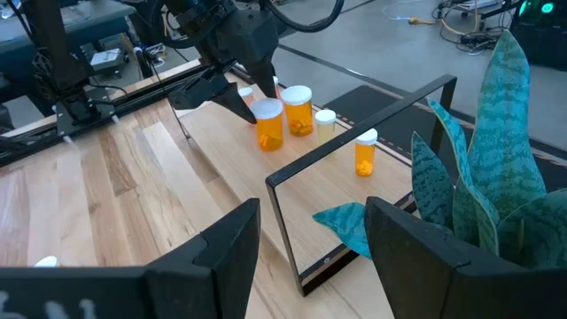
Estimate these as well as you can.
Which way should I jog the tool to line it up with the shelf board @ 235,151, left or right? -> left
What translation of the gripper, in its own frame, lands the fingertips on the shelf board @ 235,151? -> left 3.6 inches / down 3.5 inches / forward 13.0 inches
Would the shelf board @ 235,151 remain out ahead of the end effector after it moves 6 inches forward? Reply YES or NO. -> YES
